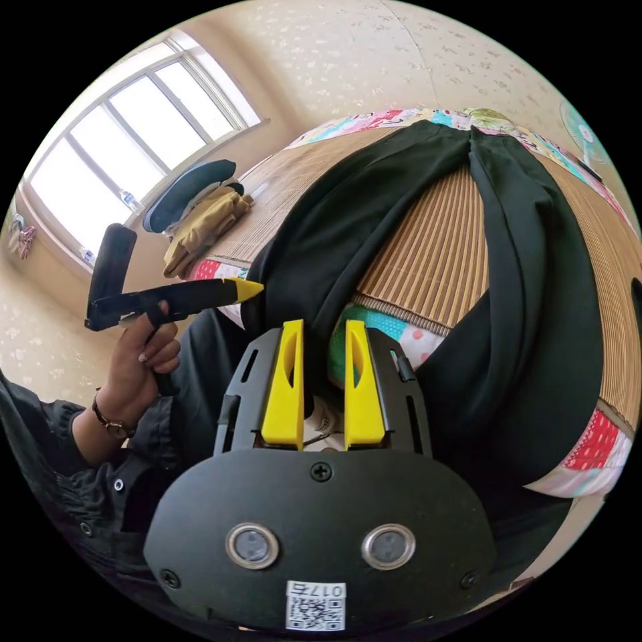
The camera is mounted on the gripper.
From where the camera stands, is point (466, 278) or point (188, 198) closer? -> Point (466, 278).
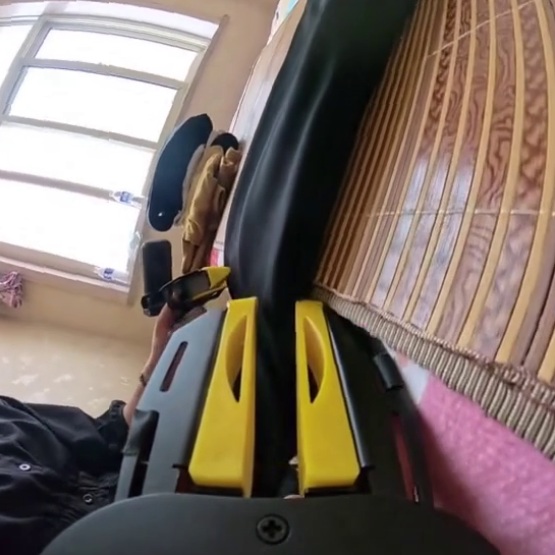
From where the camera stands, is point (417, 133) or point (173, 429) closer? -> Point (173, 429).
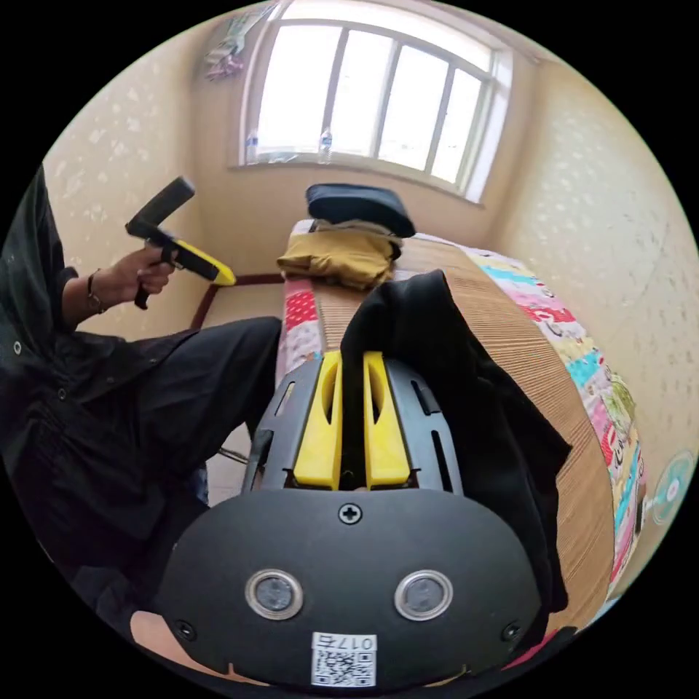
From where the camera stands, is point (294, 258) or point (487, 263) closer? -> Point (294, 258).
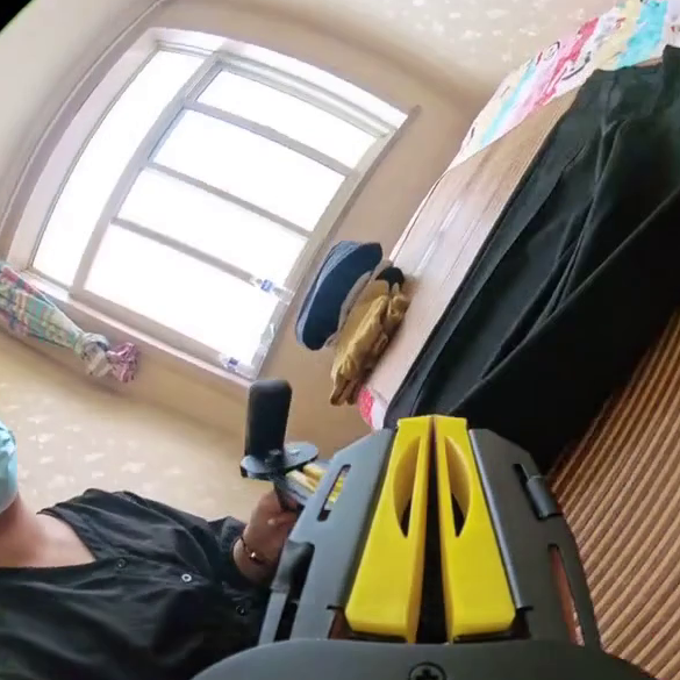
From where the camera stands, is point (294, 202) or point (574, 451) closer? -> Point (574, 451).
